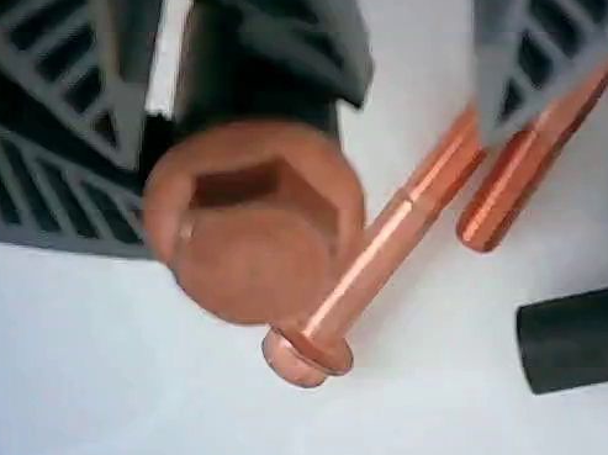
Can you tell how far the surface at (377, 317) is from the camera?
Approximately 0.245 m.
Give me the depth of the surface at (395, 287).
Approximately 0.250 m.
The surface at (391, 432) is how far from the camera?
Approximately 0.235 m.
Kindly provide the distance between the surface at (588, 396) and the surface at (391, 432).
Approximately 0.101 m.
I need to know which is nearer the camera, the surface at (310, 409) or the surface at (588, 396).
The surface at (310, 409).
What distance is the surface at (411, 321) from the camera at?
Approximately 0.249 m.
So how far away from us is the surface at (376, 340) in this picture?
Approximately 0.242 m.
